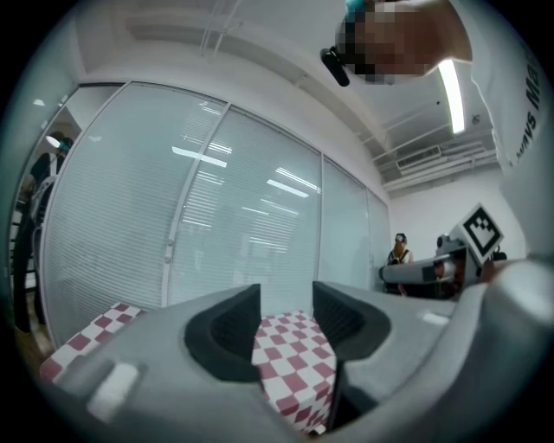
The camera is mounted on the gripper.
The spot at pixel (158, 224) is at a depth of 2.0 ft.
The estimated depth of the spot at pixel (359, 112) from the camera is 5.7 ft.
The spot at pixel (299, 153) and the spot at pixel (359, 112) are 5.9 ft apart.
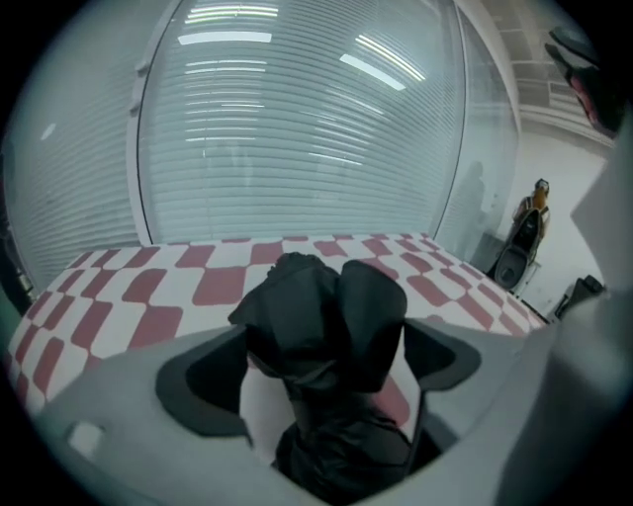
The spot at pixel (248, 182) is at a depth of 1.0 ft.
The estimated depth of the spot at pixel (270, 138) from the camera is 0.9 ft.
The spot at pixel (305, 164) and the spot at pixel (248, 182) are 0.5 ft apart.
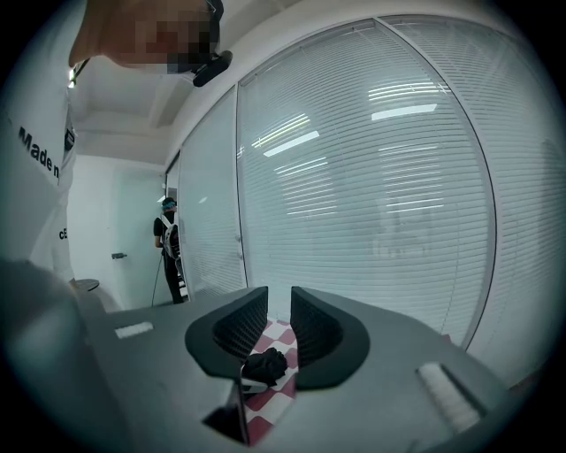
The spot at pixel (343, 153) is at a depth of 1.4 ft.
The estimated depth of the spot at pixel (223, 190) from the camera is 2.6 ft.
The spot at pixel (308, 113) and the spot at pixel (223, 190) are 2.1 ft apart.
